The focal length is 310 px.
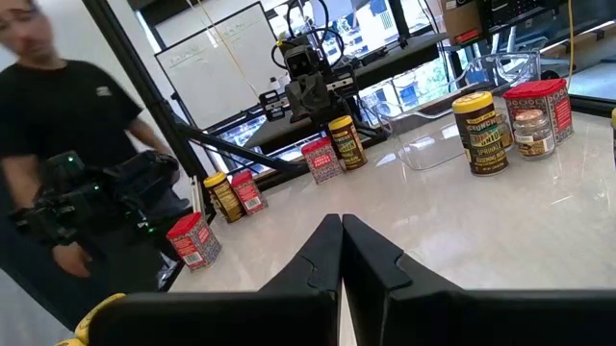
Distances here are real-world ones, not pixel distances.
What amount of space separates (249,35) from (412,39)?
2.520 meters

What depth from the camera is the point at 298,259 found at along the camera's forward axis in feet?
0.236

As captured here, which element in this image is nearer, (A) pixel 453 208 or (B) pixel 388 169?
(A) pixel 453 208

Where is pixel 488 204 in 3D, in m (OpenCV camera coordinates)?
(0.213, 0.037, 0.379)

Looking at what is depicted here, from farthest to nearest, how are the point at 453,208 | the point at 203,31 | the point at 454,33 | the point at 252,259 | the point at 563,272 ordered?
the point at 203,31 > the point at 454,33 > the point at 252,259 > the point at 453,208 > the point at 563,272

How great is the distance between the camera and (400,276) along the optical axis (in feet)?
0.207

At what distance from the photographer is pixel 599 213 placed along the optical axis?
0.298m

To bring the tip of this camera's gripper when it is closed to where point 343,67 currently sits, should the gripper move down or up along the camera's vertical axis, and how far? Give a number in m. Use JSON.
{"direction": "up", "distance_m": 0.211}

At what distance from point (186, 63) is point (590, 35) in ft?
14.356

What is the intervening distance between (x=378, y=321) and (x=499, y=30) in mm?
2578

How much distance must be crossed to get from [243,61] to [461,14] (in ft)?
6.911

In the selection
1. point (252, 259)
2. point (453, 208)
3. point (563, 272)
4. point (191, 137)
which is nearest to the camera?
point (563, 272)

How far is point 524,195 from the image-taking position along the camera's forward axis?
366 mm

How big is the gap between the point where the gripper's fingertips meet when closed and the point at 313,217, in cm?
43.7

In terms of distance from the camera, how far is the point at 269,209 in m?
0.668

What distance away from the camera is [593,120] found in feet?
1.456

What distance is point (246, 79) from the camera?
10.992 feet

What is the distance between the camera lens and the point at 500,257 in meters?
0.302

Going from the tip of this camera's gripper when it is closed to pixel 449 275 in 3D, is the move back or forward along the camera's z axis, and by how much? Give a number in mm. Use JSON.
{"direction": "forward", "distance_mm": 199}

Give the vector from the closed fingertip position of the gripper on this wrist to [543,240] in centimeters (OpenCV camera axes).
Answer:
(21.0, 4.6, 18.9)

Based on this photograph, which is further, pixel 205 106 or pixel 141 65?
pixel 205 106

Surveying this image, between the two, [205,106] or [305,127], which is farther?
[205,106]

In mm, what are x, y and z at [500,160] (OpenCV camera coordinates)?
(253, -19, 424)

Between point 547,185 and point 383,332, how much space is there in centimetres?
40.0

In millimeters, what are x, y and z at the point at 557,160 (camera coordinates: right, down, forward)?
(313, -18, 398)

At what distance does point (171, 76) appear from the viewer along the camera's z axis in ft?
10.942

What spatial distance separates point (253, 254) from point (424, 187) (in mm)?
294
